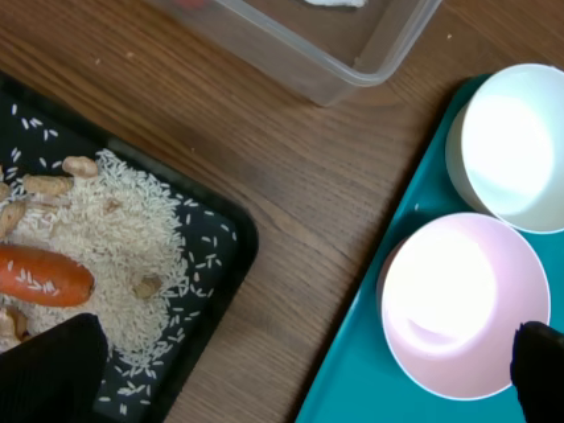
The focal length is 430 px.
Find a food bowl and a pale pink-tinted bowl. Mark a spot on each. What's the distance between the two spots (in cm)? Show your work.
Food bowl: at (530, 136), depth ≈ 34.7 cm
Pale pink-tinted bowl: at (462, 288), depth ≈ 32.4 cm
Difference in the image plane ≈ 13.3 cm
Depth difference = 34.7 - 32.4 = 2.3 cm
Straight-line distance = √(difference in the image plane² + depth difference²) = √(13.3² + 2.3²) = 13.5 cm
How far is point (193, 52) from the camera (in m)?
0.306
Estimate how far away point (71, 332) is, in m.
0.083
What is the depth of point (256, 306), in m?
0.301
